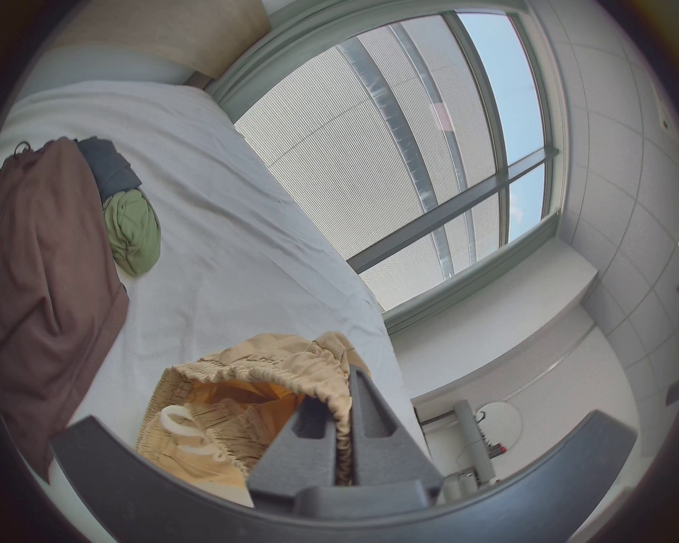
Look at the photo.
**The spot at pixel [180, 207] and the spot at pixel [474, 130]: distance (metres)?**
I get 1.820 metres.

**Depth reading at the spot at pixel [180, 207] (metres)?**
Close to 0.293 metres.

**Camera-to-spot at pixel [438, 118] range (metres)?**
About 0.939 metres.

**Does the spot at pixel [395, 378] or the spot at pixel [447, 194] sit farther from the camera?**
The spot at pixel [447, 194] is more distant.

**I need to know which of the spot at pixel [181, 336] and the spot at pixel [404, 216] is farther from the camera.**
The spot at pixel [404, 216].

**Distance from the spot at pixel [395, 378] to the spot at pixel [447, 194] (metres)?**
Estimated: 1.456 metres.

